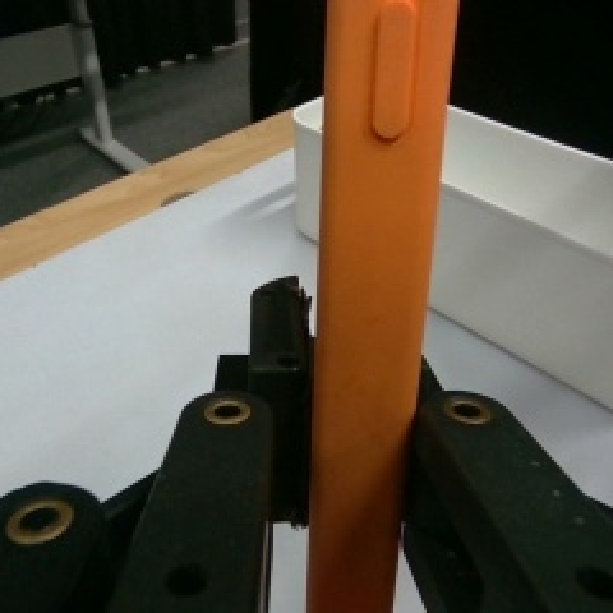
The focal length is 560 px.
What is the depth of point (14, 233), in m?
0.466
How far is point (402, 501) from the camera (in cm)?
7.9
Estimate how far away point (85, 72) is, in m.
1.683
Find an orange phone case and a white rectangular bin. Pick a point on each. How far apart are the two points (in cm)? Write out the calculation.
Orange phone case: at (389, 34), depth ≈ 6.1 cm
White rectangular bin: at (604, 266), depth ≈ 26.4 cm
Gap in the image plane ≈ 15.1 cm
Depth gap = 26.4 - 6.1 = 20.3 cm
Distance = sqrt(gap in the image plane^2 + depth gap^2) = sqrt(15.1^2 + 20.3^2) = 25.3 cm
